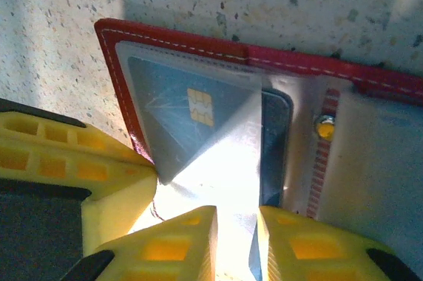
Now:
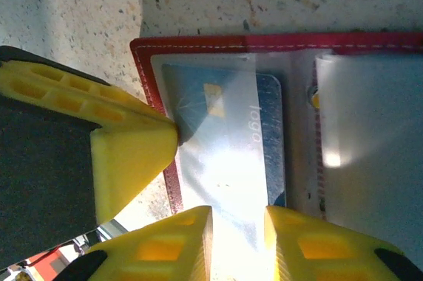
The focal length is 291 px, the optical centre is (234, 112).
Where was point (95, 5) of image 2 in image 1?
out of view
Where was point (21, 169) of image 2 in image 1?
out of view
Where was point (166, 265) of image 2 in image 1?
on the gripper
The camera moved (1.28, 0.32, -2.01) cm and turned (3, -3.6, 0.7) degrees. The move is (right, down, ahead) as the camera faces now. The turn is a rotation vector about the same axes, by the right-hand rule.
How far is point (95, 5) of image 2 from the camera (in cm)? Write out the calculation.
Match in image 1: out of view, so can't triangulate
Estimated depth ~ 12.6 cm
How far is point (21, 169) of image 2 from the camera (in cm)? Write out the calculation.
Match in image 1: out of view, so can't triangulate
Estimated depth ~ 7.8 cm
